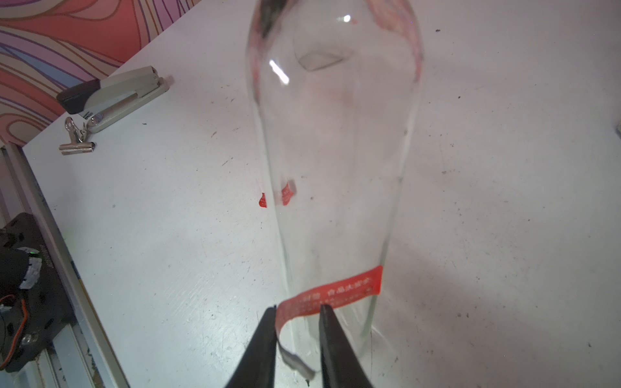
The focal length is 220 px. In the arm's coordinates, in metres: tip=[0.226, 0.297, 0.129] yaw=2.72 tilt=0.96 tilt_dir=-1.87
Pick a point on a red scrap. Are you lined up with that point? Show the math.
Red scrap: at (262, 201)
Spot straight below the gripper: (323, 317)
Offset right in the image: about -0.067 m
Offset up in the image: about 0.113 m
Image right, in the arm's axes = (cos(yaw), sin(yaw)) = (cos(2.72), sin(2.72)) = (-0.912, 0.409)
Image up, in the arm's axes = (-sin(yaw), cos(yaw)) = (-0.409, -0.912)
Move = offset right * image right + offset up * image up = -0.067 * (-0.912, 0.409) + 0.113 * (-0.409, -0.912) = (0.015, -0.130) m
Goal = tip + move = (0.226, 0.297) + (0.015, -0.130) = (0.241, 0.167) m
Length of the move = sqrt(0.015^2 + (-0.130)^2) = 0.131 m
Lined up (within 0.02 m)? 0.131 >= 0.02, so no
